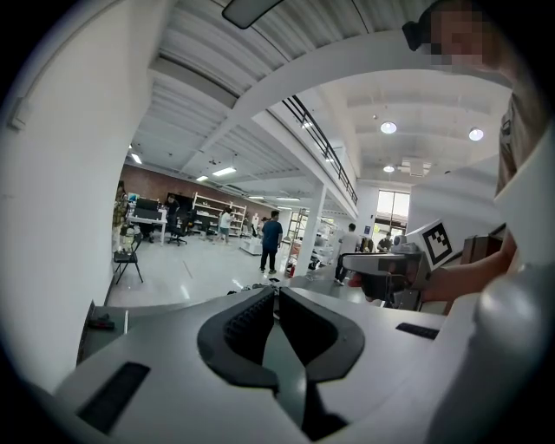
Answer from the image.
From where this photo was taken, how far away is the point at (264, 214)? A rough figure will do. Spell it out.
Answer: six hundred sixty-one centimetres
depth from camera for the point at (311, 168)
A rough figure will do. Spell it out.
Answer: two hundred fifty-seven centimetres
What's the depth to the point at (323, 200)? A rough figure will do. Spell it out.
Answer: three hundred sixteen centimetres
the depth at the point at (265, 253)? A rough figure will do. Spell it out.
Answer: three hundred fifty-five centimetres
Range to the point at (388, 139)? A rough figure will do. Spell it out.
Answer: three hundred eighty-one centimetres
